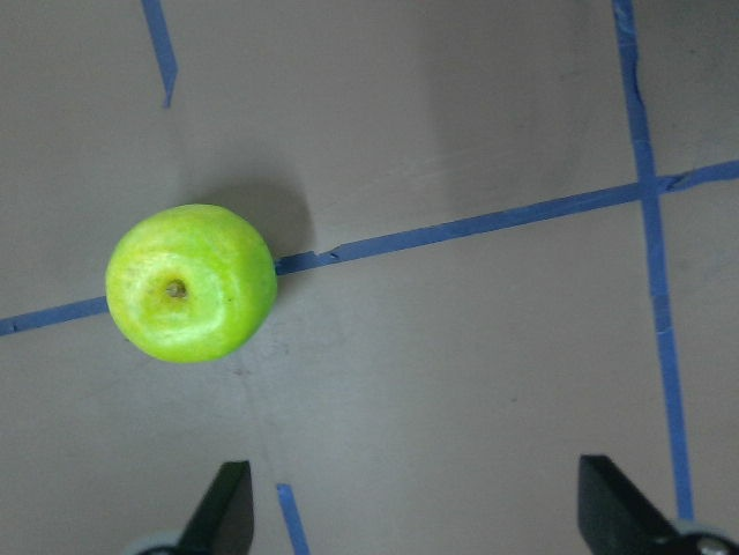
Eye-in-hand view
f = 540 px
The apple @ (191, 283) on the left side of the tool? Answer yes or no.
yes
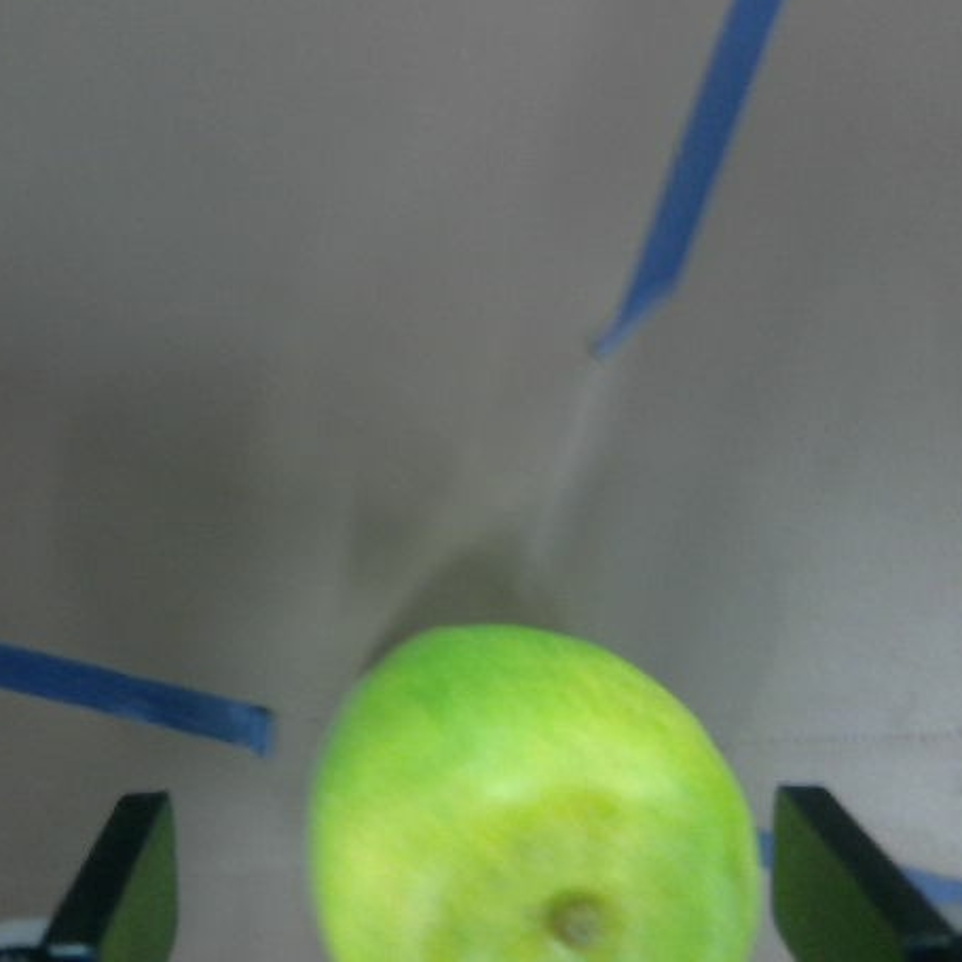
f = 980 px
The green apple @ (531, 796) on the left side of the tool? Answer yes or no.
no
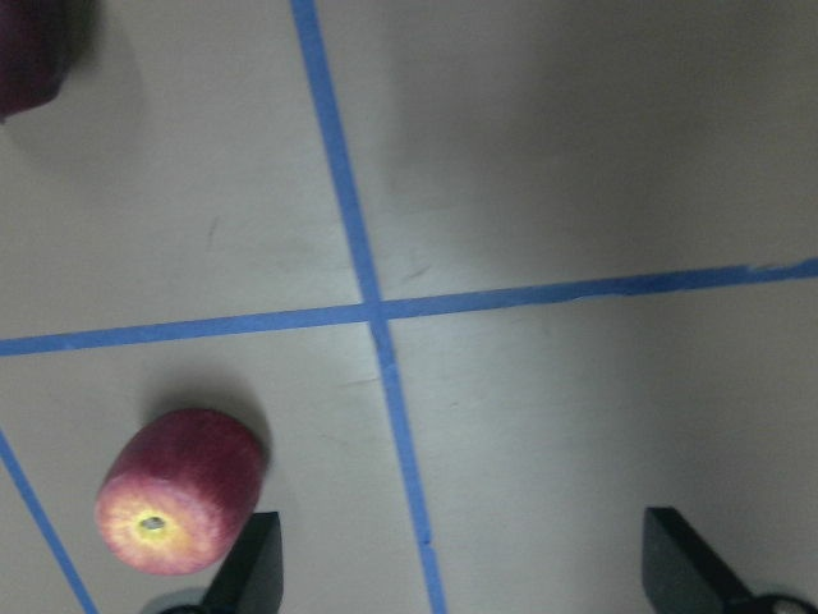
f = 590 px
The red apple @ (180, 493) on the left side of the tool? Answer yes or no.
yes
